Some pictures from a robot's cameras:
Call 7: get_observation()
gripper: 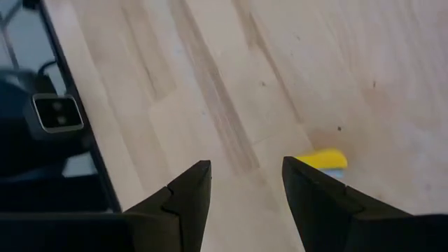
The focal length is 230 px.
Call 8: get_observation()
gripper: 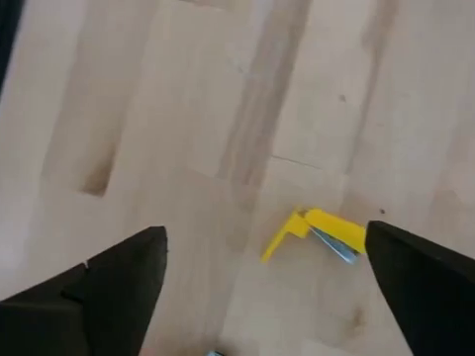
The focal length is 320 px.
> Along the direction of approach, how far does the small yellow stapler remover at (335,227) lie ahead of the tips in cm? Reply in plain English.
Ignoring sideways offset, the small yellow stapler remover at (335,227) is ahead of the fingertips along the approach axis by 5.8 centimetres.
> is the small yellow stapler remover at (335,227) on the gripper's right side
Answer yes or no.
yes
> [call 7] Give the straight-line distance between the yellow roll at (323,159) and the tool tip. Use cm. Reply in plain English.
The separation between the fingertips and the yellow roll at (323,159) measures 8.7 centimetres.
